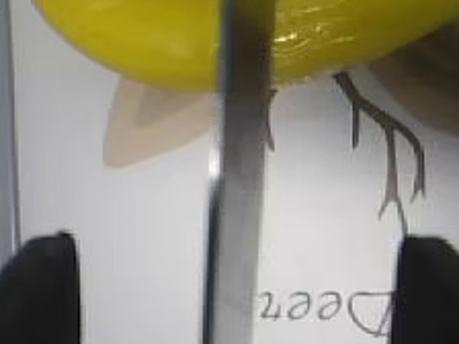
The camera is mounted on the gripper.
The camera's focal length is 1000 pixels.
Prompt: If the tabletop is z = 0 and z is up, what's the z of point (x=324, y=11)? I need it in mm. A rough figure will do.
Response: 40 millimeters.

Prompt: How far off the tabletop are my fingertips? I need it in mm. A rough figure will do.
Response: 206 millimeters.

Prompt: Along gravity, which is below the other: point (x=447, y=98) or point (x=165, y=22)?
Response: Point (x=447, y=98).

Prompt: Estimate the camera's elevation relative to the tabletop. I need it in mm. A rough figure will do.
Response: 326 millimeters.

